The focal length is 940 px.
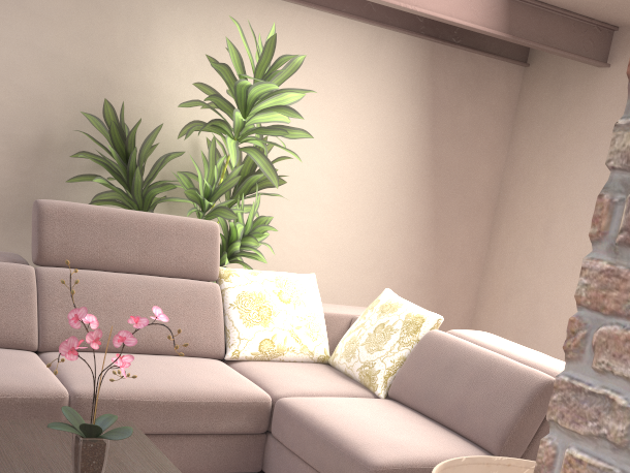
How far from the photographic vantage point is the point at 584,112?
547 centimetres

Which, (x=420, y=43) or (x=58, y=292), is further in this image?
(x=420, y=43)

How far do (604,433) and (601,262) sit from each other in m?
0.20

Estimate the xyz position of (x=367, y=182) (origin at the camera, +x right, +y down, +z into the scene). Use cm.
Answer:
(31, -30, 560)

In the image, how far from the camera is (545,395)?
10.7ft

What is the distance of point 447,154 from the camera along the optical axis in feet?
19.1

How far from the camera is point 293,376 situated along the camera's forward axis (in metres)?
3.95

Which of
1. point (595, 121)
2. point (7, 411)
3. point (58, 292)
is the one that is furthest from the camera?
point (595, 121)

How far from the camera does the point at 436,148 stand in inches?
228

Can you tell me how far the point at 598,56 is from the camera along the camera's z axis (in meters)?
5.33

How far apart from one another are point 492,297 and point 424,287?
1.47ft

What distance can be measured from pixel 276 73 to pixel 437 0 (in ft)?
3.14

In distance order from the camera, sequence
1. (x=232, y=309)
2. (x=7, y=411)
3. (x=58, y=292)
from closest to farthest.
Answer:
(x=7, y=411) → (x=58, y=292) → (x=232, y=309)

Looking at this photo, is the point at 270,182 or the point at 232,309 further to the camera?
the point at 270,182

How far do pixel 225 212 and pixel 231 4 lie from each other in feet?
4.05

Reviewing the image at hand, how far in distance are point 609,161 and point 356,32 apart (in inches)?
175

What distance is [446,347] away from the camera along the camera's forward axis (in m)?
3.76

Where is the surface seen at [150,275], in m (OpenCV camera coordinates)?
(-0.70, 0.17, 4.11)

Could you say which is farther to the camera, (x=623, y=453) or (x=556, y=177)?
(x=556, y=177)

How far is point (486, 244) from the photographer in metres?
6.06

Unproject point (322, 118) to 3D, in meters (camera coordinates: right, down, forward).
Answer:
(0.05, -0.63, 5.42)

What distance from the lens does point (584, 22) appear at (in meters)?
5.25

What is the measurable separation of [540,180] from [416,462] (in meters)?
3.03
